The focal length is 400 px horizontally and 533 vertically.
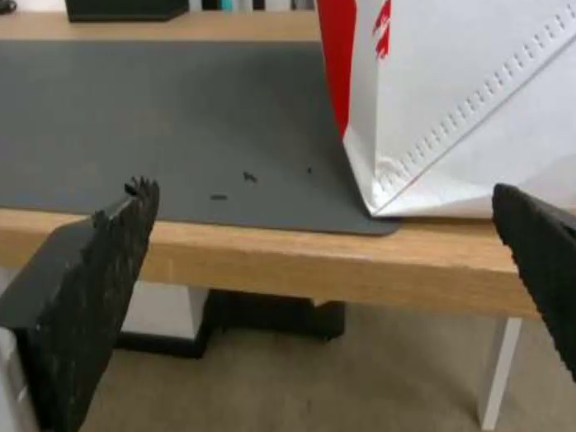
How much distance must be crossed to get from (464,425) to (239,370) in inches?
25.77

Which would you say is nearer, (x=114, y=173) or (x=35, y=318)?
(x=35, y=318)

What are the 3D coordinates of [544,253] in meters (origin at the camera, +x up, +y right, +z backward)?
(-0.007, 0.065, -0.100)

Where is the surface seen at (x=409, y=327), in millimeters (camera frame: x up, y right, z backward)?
(-280, 409, -1349)

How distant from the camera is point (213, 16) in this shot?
2.548ft

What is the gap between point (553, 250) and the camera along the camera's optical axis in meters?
0.097

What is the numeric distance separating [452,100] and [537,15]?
0.049m

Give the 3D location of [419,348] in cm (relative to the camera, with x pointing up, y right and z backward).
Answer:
(-31.8, 42.1, -128.6)

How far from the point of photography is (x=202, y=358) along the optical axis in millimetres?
1292

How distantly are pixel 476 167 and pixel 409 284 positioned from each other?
0.205 ft

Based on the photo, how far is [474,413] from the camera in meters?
1.124

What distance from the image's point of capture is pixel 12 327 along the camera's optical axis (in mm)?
72

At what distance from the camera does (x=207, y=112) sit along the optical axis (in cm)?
40.9

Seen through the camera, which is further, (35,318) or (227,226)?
(227,226)

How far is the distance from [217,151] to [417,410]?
39.59 inches

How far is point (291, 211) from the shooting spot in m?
0.265

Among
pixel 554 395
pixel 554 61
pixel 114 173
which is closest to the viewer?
pixel 554 61

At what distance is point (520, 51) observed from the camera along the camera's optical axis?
20.0cm

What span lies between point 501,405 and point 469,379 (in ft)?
0.315

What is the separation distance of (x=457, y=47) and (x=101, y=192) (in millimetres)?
253

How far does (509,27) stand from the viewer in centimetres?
19.7

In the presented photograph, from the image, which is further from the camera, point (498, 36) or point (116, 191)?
point (116, 191)

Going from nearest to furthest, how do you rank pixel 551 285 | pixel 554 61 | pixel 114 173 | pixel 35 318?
pixel 35 318 < pixel 551 285 < pixel 554 61 < pixel 114 173
